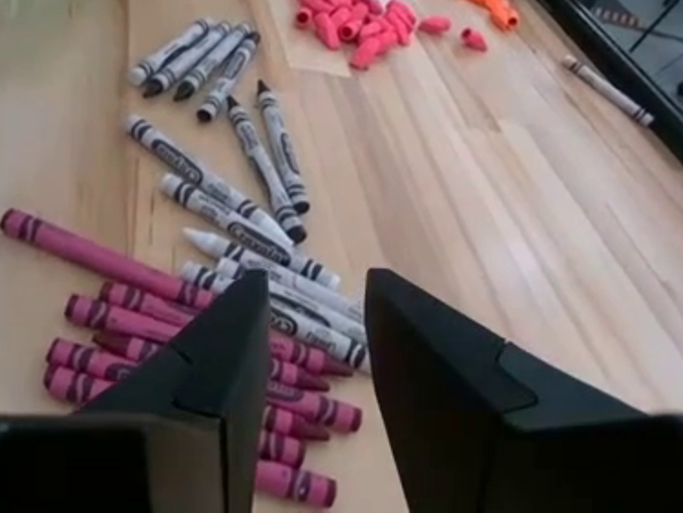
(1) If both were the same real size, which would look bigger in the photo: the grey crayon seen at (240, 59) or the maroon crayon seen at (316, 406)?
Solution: the maroon crayon
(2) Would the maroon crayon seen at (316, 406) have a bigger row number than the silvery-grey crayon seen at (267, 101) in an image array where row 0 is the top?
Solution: yes
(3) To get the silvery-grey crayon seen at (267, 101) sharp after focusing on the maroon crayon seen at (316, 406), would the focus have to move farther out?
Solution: yes
